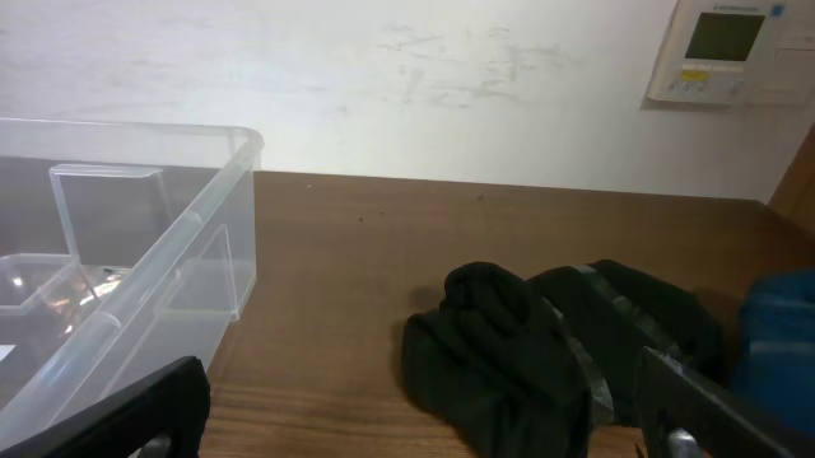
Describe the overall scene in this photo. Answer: A brown wooden surface stands against a scuffed white wall, with a crumpled dark cloth item lying on it. A clear plastic container is on the left and something blue is at the right edge. Dark gripper fingers show in the bottom corners, and a control panel is mounted on the wall at the upper right.
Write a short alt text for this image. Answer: Robot gripper's view of a tabletop with assorted items
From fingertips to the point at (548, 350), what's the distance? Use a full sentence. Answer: The gap between the jaw tips and the point at (548, 350) is about 191 mm.
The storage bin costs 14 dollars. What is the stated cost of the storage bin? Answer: 14 dollars
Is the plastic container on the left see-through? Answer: Yes, it is clear.
